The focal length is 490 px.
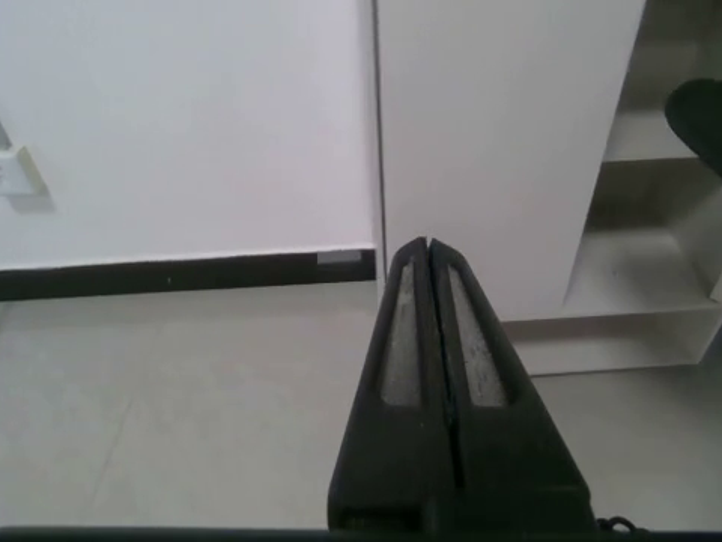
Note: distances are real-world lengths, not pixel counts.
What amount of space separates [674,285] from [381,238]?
41.6 centimetres

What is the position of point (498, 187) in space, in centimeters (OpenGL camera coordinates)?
(13.9, 8.5, -49.4)

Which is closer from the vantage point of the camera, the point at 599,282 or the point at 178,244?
the point at 599,282

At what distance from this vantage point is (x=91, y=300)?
0.831 metres

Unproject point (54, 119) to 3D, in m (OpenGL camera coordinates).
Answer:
(-0.415, 0.204, -0.676)

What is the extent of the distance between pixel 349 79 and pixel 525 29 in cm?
29.8

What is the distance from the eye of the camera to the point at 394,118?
444mm

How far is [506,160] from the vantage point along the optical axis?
1.561 feet

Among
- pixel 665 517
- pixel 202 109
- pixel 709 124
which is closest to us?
pixel 709 124

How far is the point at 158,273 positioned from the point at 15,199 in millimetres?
221

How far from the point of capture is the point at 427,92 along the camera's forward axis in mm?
432

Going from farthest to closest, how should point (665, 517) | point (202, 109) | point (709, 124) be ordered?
point (202, 109), point (665, 517), point (709, 124)

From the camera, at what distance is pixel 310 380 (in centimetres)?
70.4

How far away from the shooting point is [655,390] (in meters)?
0.677

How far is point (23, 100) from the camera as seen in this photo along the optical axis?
66.1 centimetres

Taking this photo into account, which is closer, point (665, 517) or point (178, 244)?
point (665, 517)

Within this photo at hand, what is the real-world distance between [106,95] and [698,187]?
796 millimetres

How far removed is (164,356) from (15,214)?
12.13 inches

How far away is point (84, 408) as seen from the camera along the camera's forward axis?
2.259ft

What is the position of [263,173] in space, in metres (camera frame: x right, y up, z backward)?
(-0.145, 0.143, -0.729)

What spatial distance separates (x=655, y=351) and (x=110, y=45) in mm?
866

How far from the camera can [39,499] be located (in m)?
0.601

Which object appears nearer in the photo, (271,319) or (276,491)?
(276,491)
